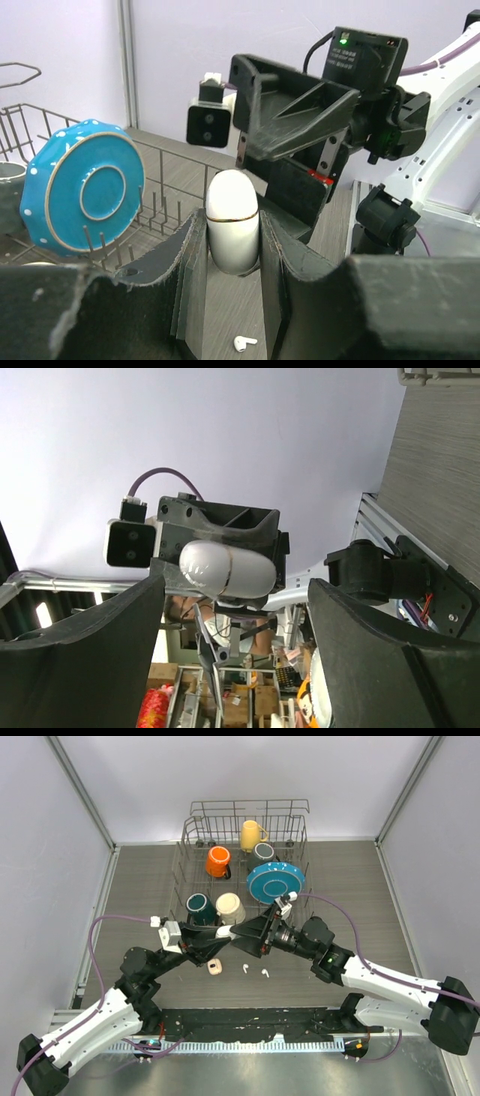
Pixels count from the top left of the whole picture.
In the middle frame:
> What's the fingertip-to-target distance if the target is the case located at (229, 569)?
0.7 in, roughly.
